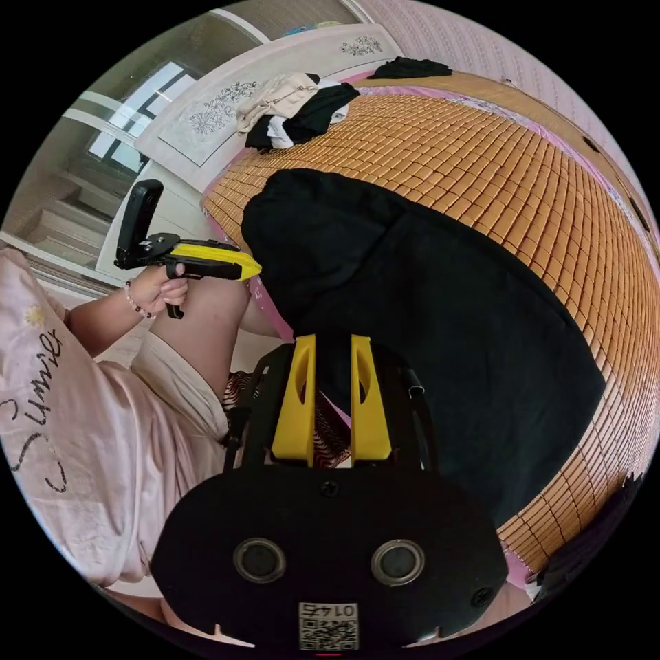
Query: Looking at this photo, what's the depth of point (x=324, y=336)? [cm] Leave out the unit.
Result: 26.1
